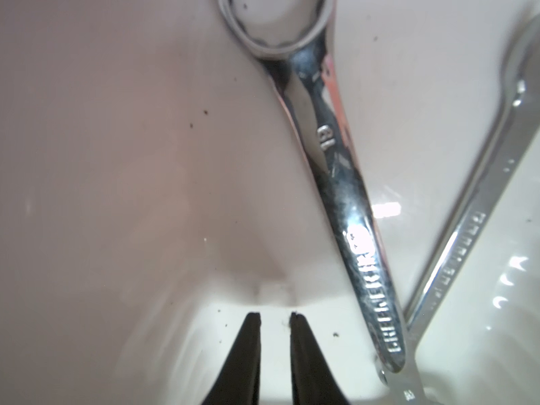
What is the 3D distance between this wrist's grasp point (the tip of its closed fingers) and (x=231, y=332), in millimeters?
31

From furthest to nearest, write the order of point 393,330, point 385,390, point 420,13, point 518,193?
point 385,390
point 393,330
point 518,193
point 420,13

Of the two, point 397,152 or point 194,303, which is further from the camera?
point 194,303

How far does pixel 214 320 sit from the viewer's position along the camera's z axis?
11.2 cm

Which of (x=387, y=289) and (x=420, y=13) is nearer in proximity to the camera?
(x=420, y=13)

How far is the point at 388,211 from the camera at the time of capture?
0.276 ft

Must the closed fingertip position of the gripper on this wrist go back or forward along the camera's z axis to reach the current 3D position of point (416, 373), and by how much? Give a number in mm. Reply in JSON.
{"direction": "forward", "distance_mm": 21}

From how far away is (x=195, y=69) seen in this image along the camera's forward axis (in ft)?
0.208

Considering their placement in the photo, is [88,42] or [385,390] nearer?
[88,42]

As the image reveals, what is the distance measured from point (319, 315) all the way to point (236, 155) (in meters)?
0.082

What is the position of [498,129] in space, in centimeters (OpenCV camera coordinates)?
(7.1, -2.1, 6.9)

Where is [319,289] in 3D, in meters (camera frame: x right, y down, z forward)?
(0.022, 0.037, 0.102)

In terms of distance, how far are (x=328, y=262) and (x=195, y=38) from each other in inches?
3.38

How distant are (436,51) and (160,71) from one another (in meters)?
0.076

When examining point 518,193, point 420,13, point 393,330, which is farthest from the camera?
point 393,330

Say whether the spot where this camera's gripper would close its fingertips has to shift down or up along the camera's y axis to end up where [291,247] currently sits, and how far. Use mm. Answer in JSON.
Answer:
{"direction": "up", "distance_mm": 32}

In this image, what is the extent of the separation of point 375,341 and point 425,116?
9.6cm

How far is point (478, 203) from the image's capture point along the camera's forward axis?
0.080 meters

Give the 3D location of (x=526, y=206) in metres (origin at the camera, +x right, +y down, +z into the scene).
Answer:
(0.092, 0.001, 0.079)

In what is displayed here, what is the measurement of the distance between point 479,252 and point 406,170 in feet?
0.161

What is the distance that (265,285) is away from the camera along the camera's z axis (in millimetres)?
102

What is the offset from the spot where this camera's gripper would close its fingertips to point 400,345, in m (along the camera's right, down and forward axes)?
(0.060, 0.015, 0.012)

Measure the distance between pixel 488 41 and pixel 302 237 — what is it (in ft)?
0.254

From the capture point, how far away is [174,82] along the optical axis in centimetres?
6.5

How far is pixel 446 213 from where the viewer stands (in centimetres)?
8.3

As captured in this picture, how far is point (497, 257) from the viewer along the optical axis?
0.293ft

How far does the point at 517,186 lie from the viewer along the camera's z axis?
0.077 meters
